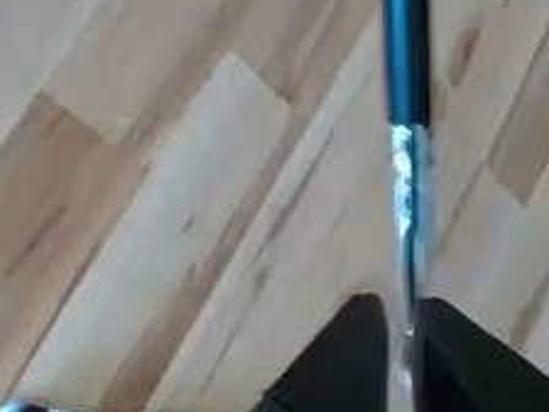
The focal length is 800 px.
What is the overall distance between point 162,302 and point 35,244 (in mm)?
48

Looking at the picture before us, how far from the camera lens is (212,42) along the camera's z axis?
269 millimetres

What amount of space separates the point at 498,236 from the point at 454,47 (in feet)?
0.304

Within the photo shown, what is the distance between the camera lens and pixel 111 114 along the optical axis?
252mm

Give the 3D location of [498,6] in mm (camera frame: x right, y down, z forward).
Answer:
(101, -90, 349)

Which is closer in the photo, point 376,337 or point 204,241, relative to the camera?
point 376,337

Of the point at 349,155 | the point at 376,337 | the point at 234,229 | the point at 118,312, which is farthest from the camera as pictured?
the point at 349,155

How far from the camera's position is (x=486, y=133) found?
354 millimetres

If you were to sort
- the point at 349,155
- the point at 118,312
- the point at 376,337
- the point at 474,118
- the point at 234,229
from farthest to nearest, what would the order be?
the point at 474,118 → the point at 349,155 → the point at 234,229 → the point at 118,312 → the point at 376,337

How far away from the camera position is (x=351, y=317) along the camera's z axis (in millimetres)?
97

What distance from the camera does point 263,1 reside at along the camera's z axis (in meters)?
0.278

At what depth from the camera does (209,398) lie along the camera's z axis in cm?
28.6

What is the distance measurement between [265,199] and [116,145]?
6.1 centimetres

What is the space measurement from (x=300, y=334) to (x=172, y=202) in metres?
0.077

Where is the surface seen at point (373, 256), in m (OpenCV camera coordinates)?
(0.041, 0.020, 0.324)

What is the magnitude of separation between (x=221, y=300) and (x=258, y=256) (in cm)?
2.1

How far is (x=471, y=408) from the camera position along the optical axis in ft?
0.246

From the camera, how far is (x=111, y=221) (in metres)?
0.256

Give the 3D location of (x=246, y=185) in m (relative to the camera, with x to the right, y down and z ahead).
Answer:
(-0.009, -0.007, 0.284)

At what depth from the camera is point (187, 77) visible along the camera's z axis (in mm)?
265

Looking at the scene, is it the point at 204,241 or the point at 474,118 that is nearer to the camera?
the point at 204,241

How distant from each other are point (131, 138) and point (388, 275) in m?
0.128

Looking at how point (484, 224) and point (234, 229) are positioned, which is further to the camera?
point (484, 224)
